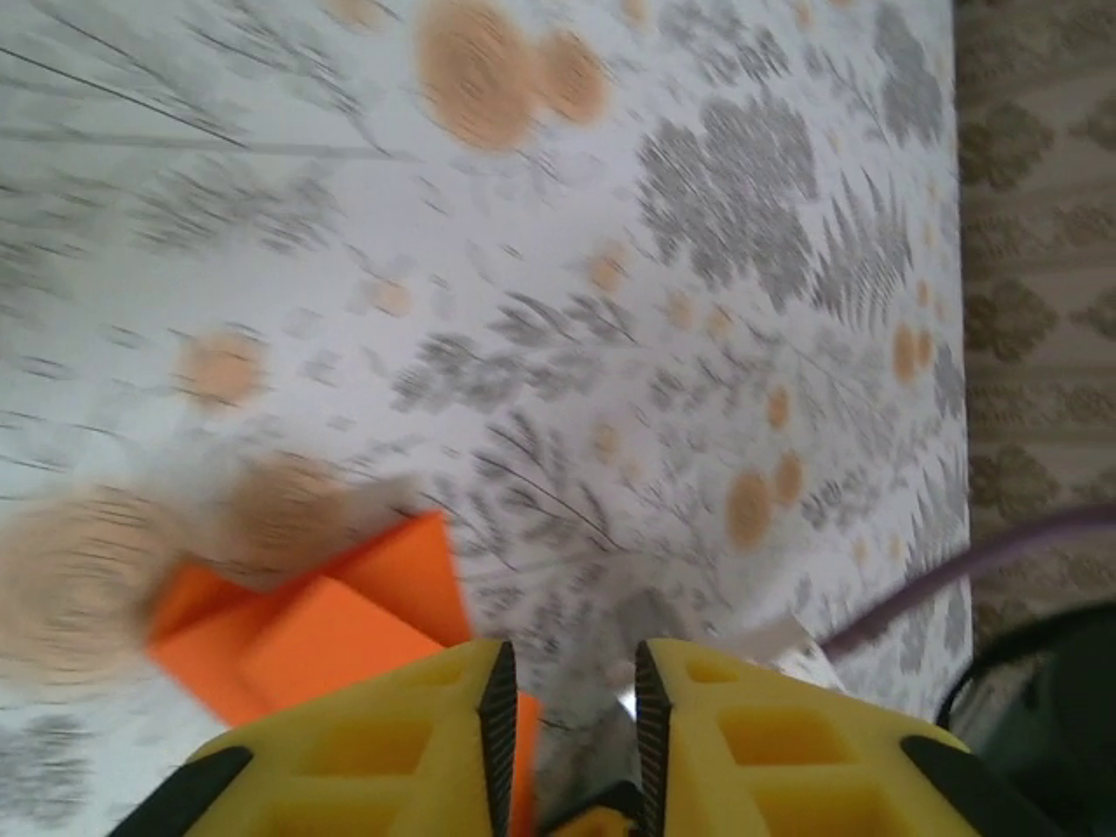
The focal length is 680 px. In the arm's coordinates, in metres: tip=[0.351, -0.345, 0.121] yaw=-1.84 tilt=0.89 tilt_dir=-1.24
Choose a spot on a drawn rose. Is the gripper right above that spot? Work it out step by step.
Drawn rose: pixel (88, 558)
Where the gripper would land: (334, 585)
Gap right in the image ≈ -0.038 m
Gap up in the image ≈ 0.007 m
Image right, in the arm's axes = (cos(yaw), sin(yaw)) = (cos(-1.84), sin(-1.84)) = (-0.266, -0.964)
Image up, in the arm's axes = (-sin(yaw), cos(yaw)) = (0.964, -0.266)
Move = gap right * image right + gap up * image up = -0.038 * (-0.266, -0.964) + 0.007 * (0.964, -0.266) = (0.017, 0.035) m
Goal = tip + move = (0.351, -0.345) + (0.017, 0.035) = (0.368, -0.310) m
Length of the move = sqrt(0.017^2 + 0.035^2) = 0.039 m
Lined up (within 0.02 m)? 0.039 >= 0.02, so no
